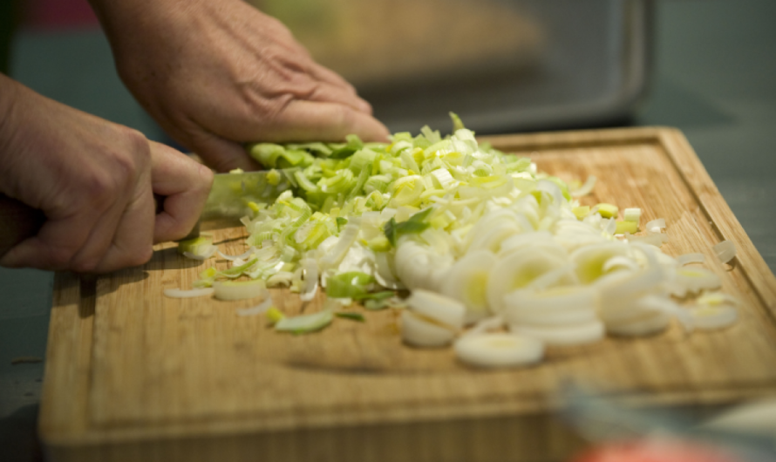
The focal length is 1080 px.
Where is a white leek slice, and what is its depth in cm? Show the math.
Position in the image: (549, 302)
Endpoints: (504, 306), (597, 295)
Apparent size = √((597 − 504)² + (306 − 295)²) = 94 px
Physical size ≈ 3.2 cm
Depth = focal length × physical size ÷ apparent size = 1080 × 3.2 ÷ 94 = 36.8 cm
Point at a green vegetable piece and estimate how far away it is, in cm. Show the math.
Position in the image: (305, 322)
Endpoints: (275, 328), (333, 317)
Apparent size = √((333 − 275)² + (328 − 317)²) = 59 px
Physical size ≈ 2.2 cm
Depth = focal length × physical size ÷ apparent size = 1080 × 2.2 ÷ 59 = 40.3 cm
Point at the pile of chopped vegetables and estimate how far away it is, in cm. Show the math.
Position in the image: (461, 249)
Endpoints: (182, 245), (736, 302)
Apparent size = √((736 − 182)² + (302 − 245)²) = 557 px
Physical size ≈ 21.2 cm
Depth = focal length × physical size ÷ apparent size = 1080 × 21.2 ÷ 557 = 41.1 cm
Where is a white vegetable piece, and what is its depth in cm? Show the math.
Position in the image: (499, 349)
Endpoints: (454, 349), (543, 350)
Apparent size = √((543 − 454)² + (350 − 349)²) = 89 px
Physical size ≈ 3.0 cm
Depth = focal length × physical size ÷ apparent size = 1080 × 3.0 ÷ 89 = 36.4 cm
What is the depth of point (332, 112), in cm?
52.1
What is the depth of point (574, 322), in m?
0.368
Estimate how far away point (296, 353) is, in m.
0.377
